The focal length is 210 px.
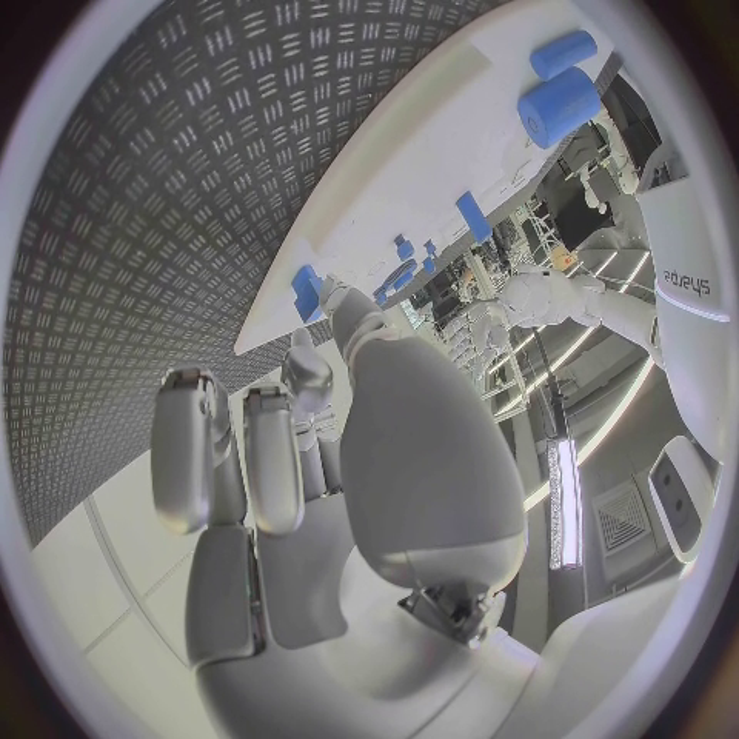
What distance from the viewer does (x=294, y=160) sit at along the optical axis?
64mm

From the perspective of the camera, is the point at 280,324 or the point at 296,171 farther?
the point at 280,324

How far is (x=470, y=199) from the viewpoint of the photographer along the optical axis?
5.50 inches

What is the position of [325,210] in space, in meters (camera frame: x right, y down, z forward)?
(-0.017, -0.060, 0.086)

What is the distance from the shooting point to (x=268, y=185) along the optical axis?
2.61 inches

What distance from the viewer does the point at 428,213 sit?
141 millimetres

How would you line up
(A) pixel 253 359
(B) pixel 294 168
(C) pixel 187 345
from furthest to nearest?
1. (A) pixel 253 359
2. (C) pixel 187 345
3. (B) pixel 294 168

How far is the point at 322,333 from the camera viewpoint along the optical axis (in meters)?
0.36

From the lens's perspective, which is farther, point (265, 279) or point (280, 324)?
point (280, 324)

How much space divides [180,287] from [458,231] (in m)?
0.36

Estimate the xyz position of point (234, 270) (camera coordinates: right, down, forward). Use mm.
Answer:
(-68, -43, 93)

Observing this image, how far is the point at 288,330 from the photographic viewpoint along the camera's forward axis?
8.39 inches

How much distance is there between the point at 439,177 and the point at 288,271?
103 millimetres

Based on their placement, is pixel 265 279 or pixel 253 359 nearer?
pixel 265 279

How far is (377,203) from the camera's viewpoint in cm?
9.3

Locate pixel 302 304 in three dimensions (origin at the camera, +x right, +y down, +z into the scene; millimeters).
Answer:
(-38, -34, 128)

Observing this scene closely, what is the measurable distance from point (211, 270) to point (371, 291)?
0.26 m

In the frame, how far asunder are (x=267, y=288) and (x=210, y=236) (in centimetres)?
5.4

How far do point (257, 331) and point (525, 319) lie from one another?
0.48m

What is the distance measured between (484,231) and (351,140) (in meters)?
0.13

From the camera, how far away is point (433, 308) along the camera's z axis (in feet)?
6.69

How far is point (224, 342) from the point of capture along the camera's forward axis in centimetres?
14.7

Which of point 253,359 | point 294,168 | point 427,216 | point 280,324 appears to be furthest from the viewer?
point 253,359
